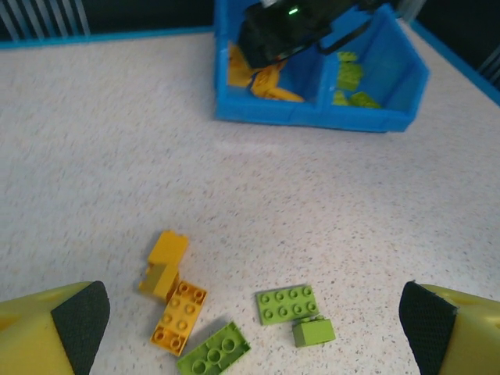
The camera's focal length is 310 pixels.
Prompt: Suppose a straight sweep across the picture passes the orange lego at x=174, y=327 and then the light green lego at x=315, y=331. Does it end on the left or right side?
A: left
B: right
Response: B: right

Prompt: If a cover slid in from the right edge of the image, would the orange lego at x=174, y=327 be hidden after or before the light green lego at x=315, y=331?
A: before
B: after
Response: B: after

